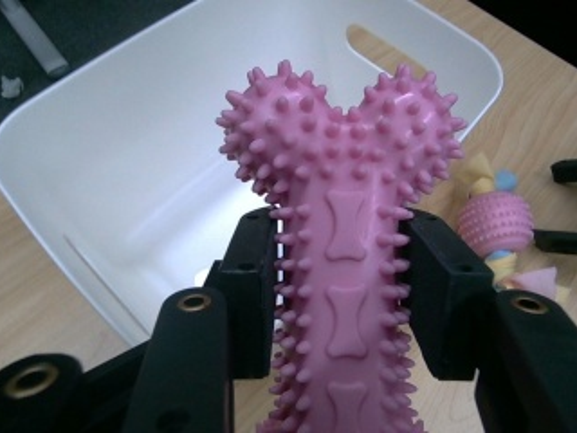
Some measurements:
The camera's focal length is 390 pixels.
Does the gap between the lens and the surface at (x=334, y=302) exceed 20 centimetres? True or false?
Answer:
False
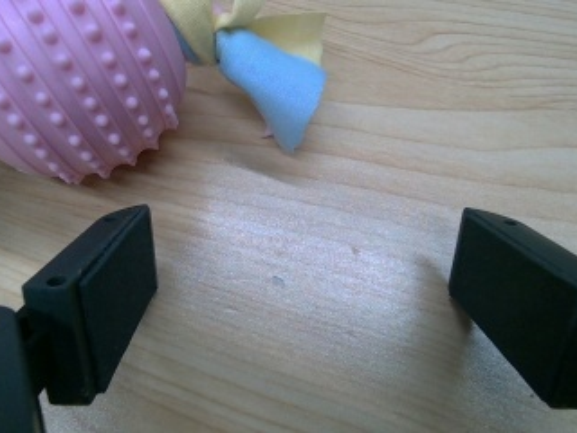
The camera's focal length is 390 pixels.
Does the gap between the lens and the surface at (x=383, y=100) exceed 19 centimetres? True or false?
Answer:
False
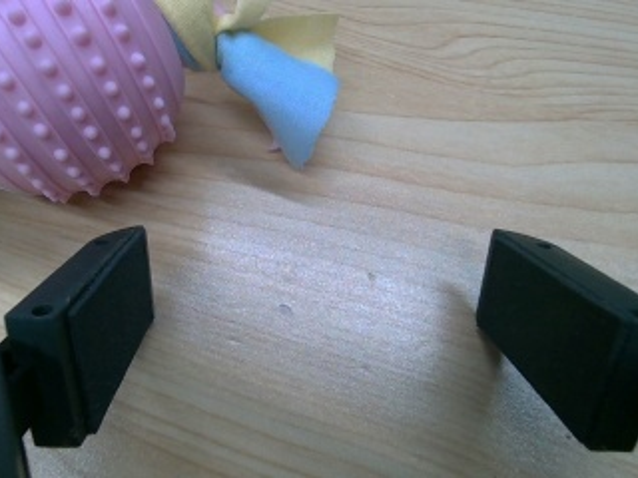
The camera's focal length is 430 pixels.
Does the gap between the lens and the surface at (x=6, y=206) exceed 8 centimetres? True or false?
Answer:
True
